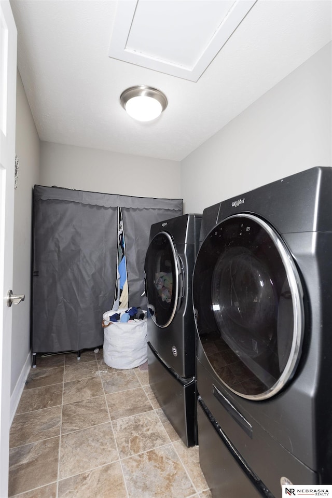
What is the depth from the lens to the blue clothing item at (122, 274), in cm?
259.2
